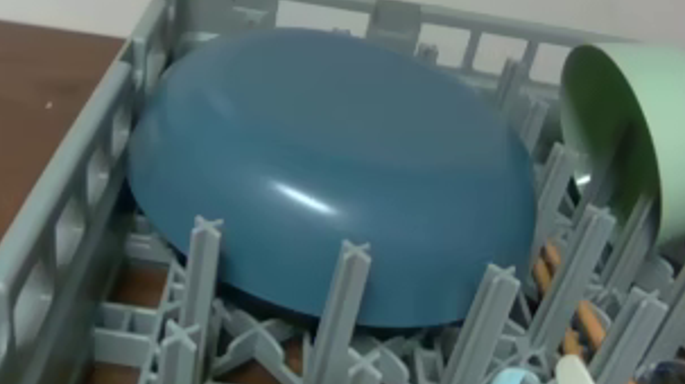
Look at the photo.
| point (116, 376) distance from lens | 30.3cm |
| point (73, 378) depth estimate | 28.1cm |
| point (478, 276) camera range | 30.0cm |
